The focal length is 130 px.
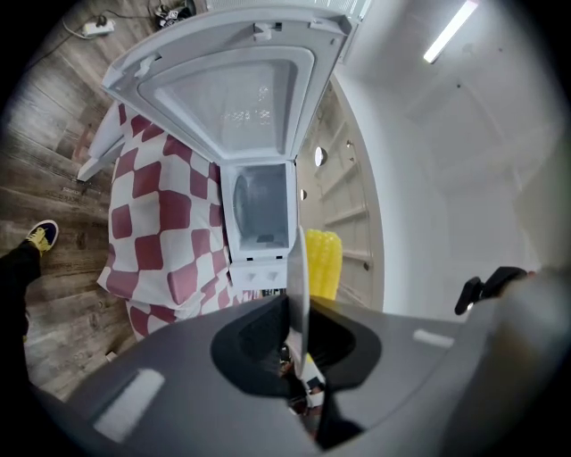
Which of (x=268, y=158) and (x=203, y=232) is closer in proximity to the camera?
(x=203, y=232)

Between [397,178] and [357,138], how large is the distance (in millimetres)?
789

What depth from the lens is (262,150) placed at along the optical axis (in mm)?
323

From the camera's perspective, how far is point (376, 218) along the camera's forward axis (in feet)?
4.826

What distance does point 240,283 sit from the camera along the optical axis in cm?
43.7

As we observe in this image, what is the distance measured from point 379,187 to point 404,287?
1.352 metres

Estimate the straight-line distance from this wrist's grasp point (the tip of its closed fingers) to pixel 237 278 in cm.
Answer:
38.7

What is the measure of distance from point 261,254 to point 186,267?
25.5 centimetres

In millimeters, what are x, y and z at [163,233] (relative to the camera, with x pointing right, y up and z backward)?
(-218, -9, -187)

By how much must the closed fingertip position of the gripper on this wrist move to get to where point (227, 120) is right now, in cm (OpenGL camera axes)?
(-10.8, 23.5, -7.0)

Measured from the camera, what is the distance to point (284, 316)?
96 millimetres

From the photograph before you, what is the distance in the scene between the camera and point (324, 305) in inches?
3.20

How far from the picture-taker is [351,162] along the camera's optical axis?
10.882ft

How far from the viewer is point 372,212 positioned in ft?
5.070

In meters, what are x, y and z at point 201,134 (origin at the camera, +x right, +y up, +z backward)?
(-0.162, 0.177, -0.196)

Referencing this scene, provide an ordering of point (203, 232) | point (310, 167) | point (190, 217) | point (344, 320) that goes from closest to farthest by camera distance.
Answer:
point (344, 320) < point (190, 217) < point (203, 232) < point (310, 167)

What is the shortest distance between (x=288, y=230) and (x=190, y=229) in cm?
28.8

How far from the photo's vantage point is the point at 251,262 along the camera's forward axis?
445 mm

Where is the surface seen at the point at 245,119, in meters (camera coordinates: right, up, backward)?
(-0.070, 0.185, -0.184)

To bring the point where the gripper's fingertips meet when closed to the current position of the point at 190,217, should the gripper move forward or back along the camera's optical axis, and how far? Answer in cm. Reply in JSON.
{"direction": "forward", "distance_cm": 14.7}

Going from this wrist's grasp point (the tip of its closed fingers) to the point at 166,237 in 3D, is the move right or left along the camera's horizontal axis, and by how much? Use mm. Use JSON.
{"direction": "left", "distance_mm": 220}

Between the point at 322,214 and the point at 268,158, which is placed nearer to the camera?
the point at 268,158

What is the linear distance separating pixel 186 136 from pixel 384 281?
1.980 metres

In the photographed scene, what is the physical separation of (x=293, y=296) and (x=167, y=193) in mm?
267

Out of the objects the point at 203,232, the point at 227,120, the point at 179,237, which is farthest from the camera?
the point at 203,232

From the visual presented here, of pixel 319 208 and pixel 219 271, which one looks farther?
pixel 319 208

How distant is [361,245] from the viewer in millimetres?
3492
